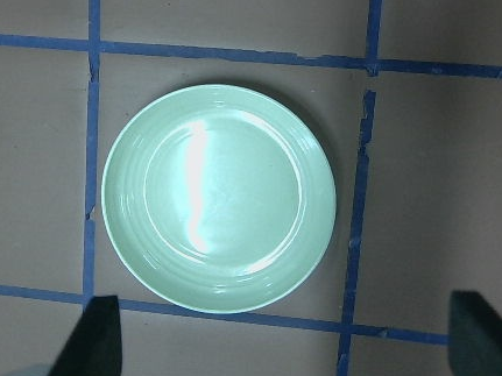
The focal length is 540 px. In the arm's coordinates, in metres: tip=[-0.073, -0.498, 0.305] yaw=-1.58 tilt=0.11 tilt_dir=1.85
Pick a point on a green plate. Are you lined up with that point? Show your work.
Green plate: pixel (218, 198)
Where the gripper would land: (289, 130)
Gap right in the picture ≈ -0.063 m
Gap up in the picture ≈ -0.063 m
Picture right, in the arm's axes = (cos(yaw), sin(yaw)) = (cos(-1.58), sin(-1.58)) = (-0.009, -1.000)
Picture up, in the arm's axes = (-sin(yaw), cos(yaw)) = (1.000, -0.009)
Move = gap right × picture right + gap up × picture up = -0.063 × (-0.009, -1.000) + (-0.063) × (1.000, -0.009) = (-0.062, 0.064) m
Goal = tip + move = (-0.073, -0.498) + (-0.062, 0.064) = (-0.135, -0.434) m
Length of the move = √((-0.062)² + 0.064²) = 0.089 m
Lined up (within 0.02 m)? 0.089 ≥ 0.02, so no
